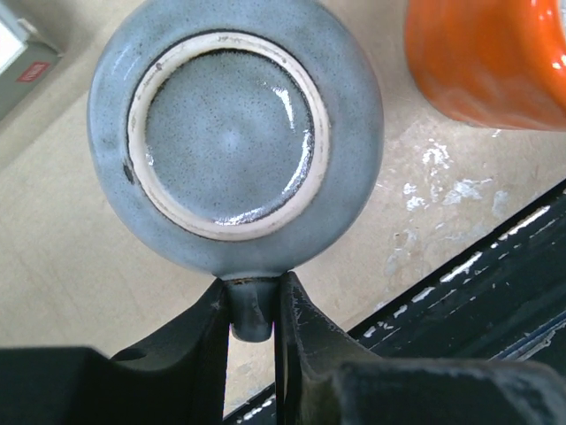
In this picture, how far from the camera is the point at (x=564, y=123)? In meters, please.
I'd estimate 0.114m.

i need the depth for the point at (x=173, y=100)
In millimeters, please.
Estimated at 97mm.

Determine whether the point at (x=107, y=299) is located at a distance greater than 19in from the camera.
No

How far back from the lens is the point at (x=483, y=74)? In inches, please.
Looks like 4.9in.

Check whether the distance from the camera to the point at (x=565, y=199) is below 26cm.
Yes

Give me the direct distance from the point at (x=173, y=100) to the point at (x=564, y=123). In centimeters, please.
Approximately 11.4cm.

